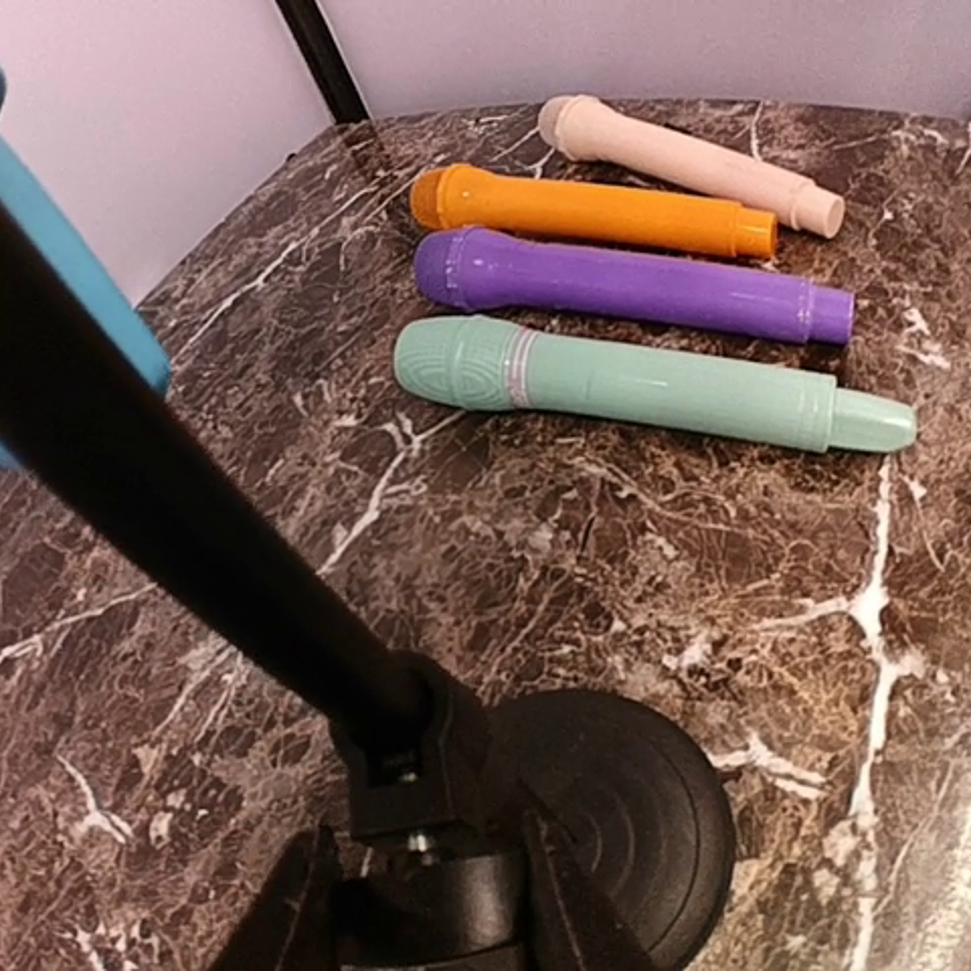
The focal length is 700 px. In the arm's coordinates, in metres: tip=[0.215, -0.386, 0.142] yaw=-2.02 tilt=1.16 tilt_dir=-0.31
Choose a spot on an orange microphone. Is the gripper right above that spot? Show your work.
Orange microphone: at (456, 197)
Going straight down, the gripper lands at: (431, 855)
Gap right in the picture ≈ -0.001 m
Gap up in the picture ≈ 0.384 m
Picture right, in the arm's axes = (cos(yaw), sin(yaw)) = (cos(-2.02), sin(-2.02)) = (-0.434, -0.901)
Picture up, in the arm's axes = (-sin(yaw), cos(yaw)) = (0.901, -0.434)
Move = gap right · picture right + gap up · picture up = -0.001 · (-0.434, -0.901) + 0.384 · (0.901, -0.434) = (0.346, -0.166) m
Target = tip + move = (0.215, -0.386) + (0.346, -0.166) = (0.561, -0.552) m
Length of the move = √(0.346² + (-0.166)²) = 0.384 m
Lined up (within 0.02 m)? 0.384 ≥ 0.02, so no
